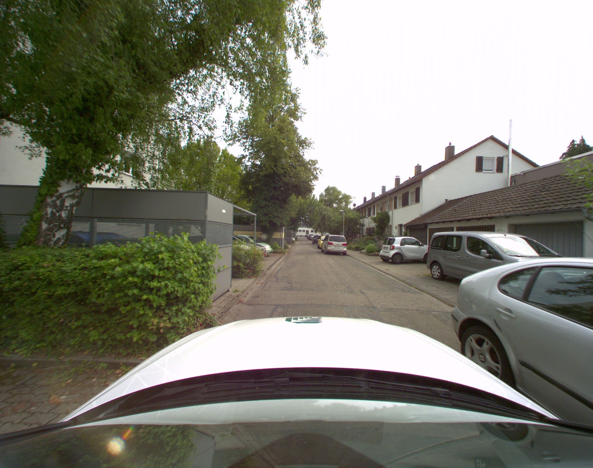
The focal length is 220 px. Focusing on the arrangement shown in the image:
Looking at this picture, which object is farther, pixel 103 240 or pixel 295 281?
pixel 295 281

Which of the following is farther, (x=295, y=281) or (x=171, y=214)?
(x=295, y=281)

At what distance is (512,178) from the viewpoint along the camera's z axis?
16523mm

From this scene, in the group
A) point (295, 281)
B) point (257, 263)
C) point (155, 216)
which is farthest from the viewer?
point (257, 263)

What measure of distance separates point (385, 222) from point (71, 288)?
23872mm

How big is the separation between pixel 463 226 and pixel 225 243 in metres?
11.7

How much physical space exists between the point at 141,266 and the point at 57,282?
1115 millimetres

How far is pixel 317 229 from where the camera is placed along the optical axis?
130 feet

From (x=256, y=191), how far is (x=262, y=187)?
1.05m

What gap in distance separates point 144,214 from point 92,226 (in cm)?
103

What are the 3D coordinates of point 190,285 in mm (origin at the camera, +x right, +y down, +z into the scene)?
(-1518, 713, 3051)

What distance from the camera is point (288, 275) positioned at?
27.6 ft

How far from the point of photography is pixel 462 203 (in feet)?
46.3

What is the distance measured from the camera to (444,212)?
14150 mm

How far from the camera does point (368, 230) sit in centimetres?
2782

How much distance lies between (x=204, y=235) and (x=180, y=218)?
1.87 feet

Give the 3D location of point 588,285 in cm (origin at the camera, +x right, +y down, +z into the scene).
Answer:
(296, 54, 229)

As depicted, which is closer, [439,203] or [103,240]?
[103,240]

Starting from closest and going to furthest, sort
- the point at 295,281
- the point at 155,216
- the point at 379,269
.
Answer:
the point at 155,216 < the point at 295,281 < the point at 379,269

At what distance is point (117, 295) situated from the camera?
271 cm

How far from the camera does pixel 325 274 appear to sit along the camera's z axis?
859 centimetres

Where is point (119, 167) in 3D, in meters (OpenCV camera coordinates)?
(-3.19, -1.14, 3.92)

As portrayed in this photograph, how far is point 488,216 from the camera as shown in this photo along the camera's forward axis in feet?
30.4
